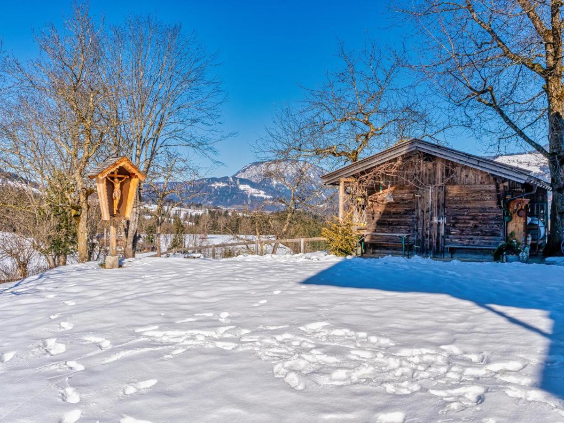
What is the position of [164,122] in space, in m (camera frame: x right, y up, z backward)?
(-5.07, 3.83, -15.08)

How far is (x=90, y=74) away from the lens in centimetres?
1159

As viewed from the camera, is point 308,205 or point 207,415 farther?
point 308,205

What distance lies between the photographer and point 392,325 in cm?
374

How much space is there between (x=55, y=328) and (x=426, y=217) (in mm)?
10869

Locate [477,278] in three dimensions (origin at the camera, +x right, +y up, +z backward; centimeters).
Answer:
(363, -125, -647)

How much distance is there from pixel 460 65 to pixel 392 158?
3285mm

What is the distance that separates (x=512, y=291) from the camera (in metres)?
5.40

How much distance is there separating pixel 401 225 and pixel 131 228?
396 inches

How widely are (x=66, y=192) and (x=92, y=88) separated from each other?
3795 millimetres

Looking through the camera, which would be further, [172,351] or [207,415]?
[172,351]

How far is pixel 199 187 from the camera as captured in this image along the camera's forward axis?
725 inches

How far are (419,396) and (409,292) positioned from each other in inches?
127

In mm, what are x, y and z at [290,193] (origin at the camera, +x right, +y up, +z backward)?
(491, 1021, -19672)

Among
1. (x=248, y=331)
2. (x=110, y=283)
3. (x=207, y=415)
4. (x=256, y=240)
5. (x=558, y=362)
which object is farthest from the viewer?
(x=256, y=240)

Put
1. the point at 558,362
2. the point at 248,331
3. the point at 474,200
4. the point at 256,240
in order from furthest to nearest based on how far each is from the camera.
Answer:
the point at 256,240, the point at 474,200, the point at 248,331, the point at 558,362

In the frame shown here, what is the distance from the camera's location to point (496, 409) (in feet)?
6.99

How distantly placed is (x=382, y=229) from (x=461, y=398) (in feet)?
34.5

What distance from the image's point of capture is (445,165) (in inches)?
449

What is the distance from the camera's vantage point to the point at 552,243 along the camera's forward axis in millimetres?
10359

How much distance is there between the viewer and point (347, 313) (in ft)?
13.8

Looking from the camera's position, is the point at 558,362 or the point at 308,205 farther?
the point at 308,205

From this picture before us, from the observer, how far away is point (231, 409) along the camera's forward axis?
219 cm
